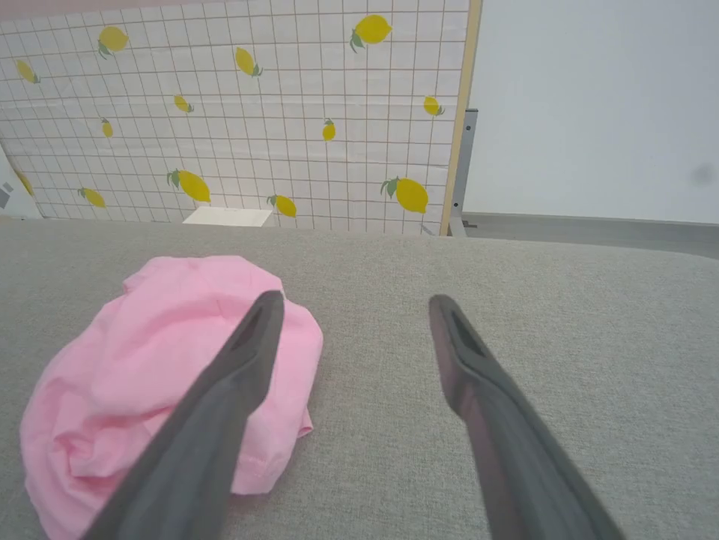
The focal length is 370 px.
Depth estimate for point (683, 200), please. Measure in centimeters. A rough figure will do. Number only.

91

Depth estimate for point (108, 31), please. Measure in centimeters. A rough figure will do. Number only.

70

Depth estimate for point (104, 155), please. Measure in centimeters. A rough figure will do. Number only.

87

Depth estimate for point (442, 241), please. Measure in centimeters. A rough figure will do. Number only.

41

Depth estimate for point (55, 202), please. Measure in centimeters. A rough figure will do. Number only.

97

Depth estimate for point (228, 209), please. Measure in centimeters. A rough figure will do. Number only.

90

